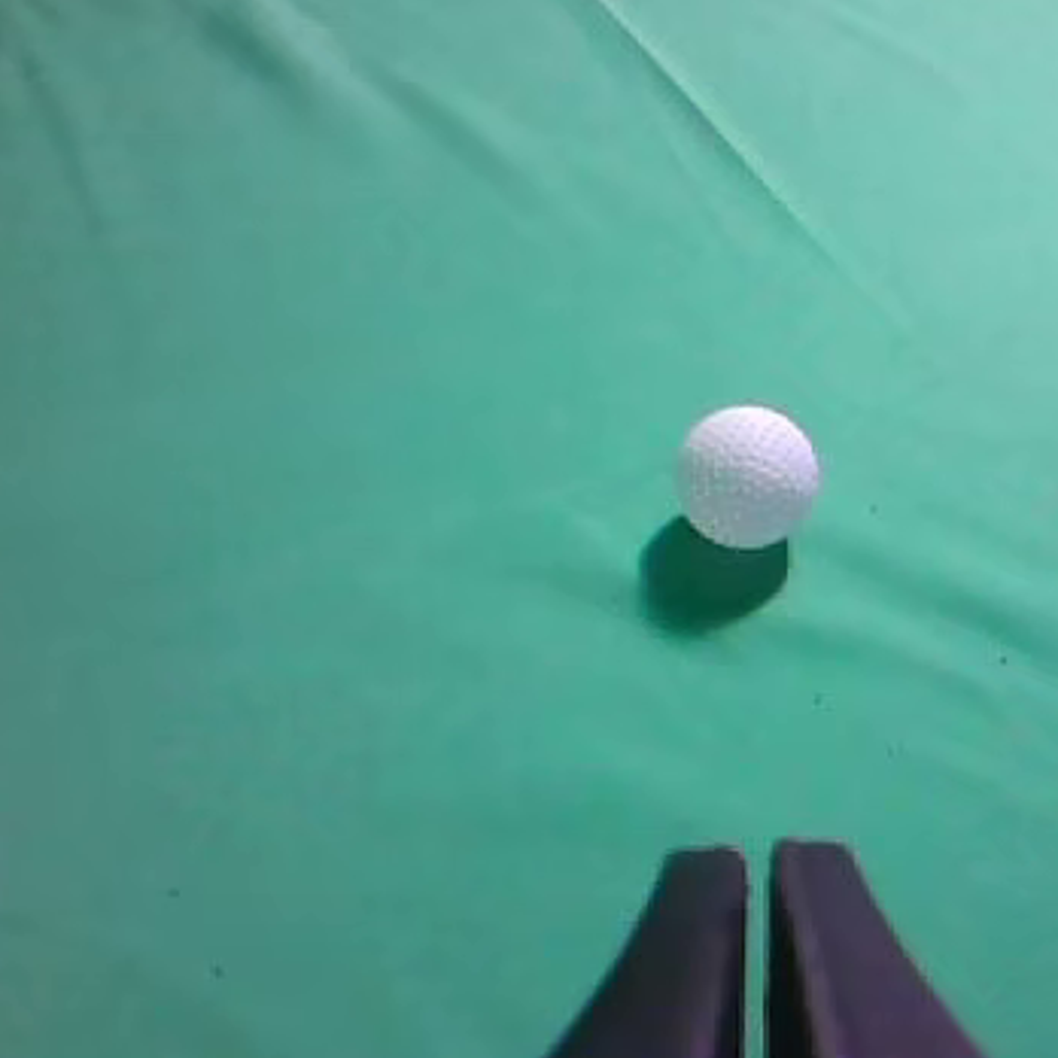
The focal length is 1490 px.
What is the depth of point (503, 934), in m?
0.343
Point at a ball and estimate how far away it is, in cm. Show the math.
Pixel: (749, 466)
Edges: (679, 478), (819, 478)
Apparent size = 819 − 679 = 140 px
Physical size ≈ 3.8 cm
Distance = focal length × physical size ÷ apparent size = 1490 × 3.8 ÷ 140 = 40.4 cm
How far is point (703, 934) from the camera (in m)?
0.099
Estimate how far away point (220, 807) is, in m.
0.362
